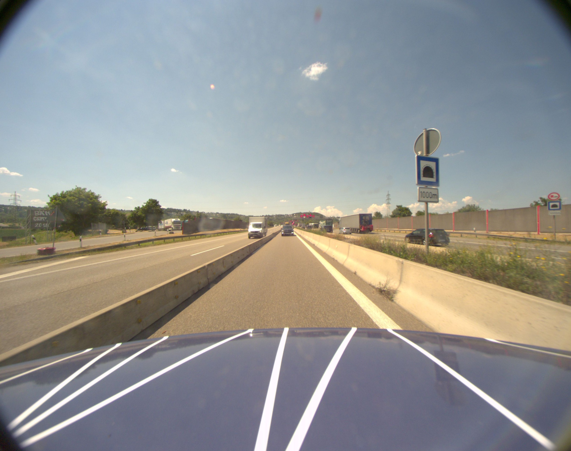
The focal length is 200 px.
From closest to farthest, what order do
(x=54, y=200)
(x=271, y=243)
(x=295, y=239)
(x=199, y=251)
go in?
(x=199, y=251) < (x=271, y=243) < (x=295, y=239) < (x=54, y=200)

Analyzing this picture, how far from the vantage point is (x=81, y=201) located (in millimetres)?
35479

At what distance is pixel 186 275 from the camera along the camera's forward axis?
7378 mm

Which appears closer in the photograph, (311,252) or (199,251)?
(311,252)

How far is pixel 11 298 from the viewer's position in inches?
208

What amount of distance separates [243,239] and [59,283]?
65.2 feet

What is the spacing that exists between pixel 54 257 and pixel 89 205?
106ft

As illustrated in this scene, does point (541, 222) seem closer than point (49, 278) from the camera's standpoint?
No

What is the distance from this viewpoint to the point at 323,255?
1089 centimetres

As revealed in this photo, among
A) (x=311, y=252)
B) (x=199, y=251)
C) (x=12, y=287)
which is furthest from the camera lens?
(x=199, y=251)

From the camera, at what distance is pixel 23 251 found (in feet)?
54.4

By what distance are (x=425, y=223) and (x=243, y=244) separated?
137 feet

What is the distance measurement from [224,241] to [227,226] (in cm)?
4733

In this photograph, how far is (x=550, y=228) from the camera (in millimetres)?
22728

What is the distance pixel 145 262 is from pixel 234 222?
7012cm

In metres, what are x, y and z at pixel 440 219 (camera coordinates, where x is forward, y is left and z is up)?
(39.21, -29.99, 1.58)

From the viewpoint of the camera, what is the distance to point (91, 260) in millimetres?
11806

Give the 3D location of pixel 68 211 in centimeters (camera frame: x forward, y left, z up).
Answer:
(3422, 3717, 282)

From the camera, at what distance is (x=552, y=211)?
18600 millimetres

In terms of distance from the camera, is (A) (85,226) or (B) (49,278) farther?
(A) (85,226)

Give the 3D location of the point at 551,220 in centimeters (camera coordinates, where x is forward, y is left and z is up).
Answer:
(2269, -2992, 87)

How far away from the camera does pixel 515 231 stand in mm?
26289

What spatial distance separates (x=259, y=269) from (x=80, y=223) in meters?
46.0
